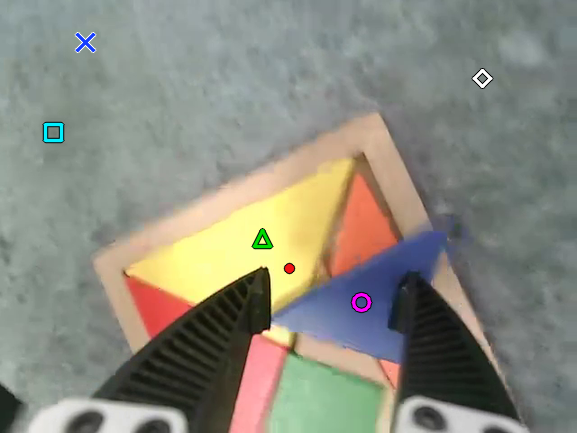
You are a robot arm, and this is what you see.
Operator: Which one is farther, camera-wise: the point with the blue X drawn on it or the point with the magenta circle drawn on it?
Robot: The point with the blue X drawn on it.
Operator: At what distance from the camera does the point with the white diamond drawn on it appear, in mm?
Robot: 134 mm.
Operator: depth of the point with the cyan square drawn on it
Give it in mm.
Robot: 172 mm.
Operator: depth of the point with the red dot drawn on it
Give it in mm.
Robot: 142 mm.
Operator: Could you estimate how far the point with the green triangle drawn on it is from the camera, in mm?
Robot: 144 mm.
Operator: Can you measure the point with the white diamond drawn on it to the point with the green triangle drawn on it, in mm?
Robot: 91 mm.
